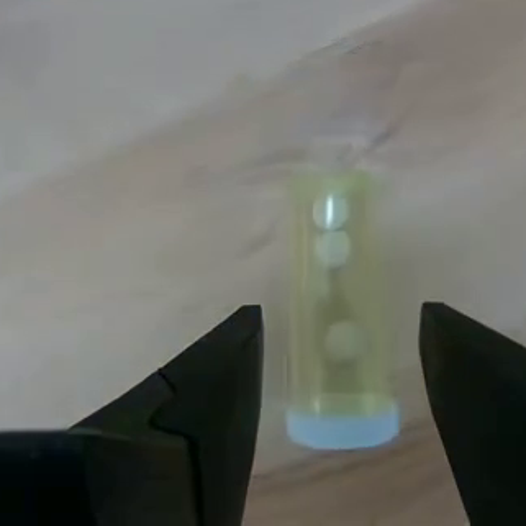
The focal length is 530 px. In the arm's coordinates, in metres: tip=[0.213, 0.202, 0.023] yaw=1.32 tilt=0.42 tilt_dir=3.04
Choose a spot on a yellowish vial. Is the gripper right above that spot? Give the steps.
Yellowish vial: pixel (335, 312)
Spot straight below the gripper: (338, 316)
Offset right in the picture ≈ 0.000 m
Offset up in the picture ≈ 0.001 m
Picture right, in the arm's axes = (cos(yaw), sin(yaw)) = (cos(1.32), sin(1.32)) = (0.248, 0.969)
Picture up, in the arm's axes = (-sin(yaw), cos(yaw)) = (-0.969, 0.248)
Move = offset right * picture right + offset up * picture up = 0.000 * (0.248, 0.969) + 0.001 * (-0.969, 0.248) = (-0.001, 0.000) m
New position = tip + move = (0.213, 0.202) + (-0.001, 0.000) = (0.212, 0.202) m
Distance to move = sqrt((-0.001)^2 + 0.000^2) = 0.001 m
Lined up (within 0.02 m)? 0.001 < 0.02, so yes
